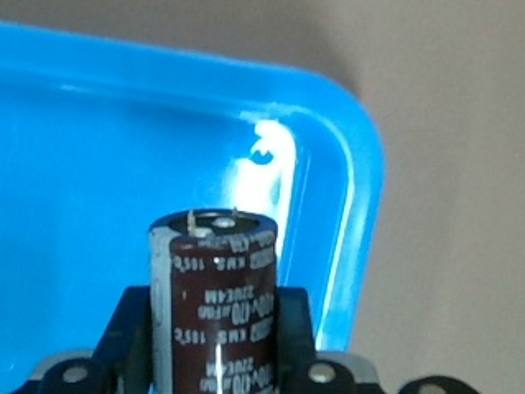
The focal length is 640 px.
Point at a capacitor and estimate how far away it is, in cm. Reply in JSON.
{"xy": [216, 327], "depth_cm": 13.4}
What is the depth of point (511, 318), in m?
0.270
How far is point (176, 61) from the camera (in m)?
0.205
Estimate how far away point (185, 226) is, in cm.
14.5
